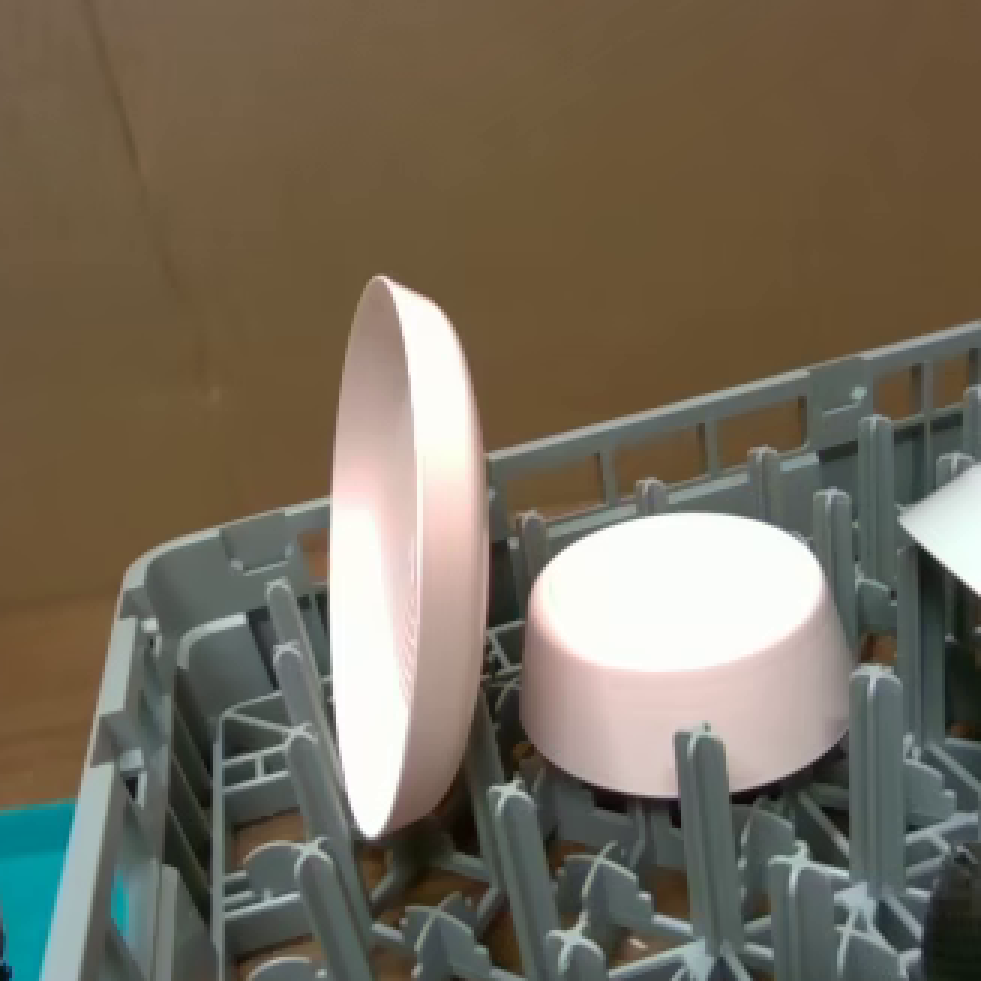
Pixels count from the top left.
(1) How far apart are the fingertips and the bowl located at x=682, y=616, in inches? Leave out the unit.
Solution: 8.8
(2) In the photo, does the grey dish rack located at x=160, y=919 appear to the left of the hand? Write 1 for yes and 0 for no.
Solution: 1
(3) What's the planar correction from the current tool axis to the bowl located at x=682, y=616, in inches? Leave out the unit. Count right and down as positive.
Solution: 2.7, 3.1
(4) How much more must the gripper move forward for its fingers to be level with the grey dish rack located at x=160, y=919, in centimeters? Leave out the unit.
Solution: 13.7
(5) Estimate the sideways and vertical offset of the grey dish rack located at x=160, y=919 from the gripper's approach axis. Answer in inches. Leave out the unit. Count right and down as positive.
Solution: -3.4, 5.8
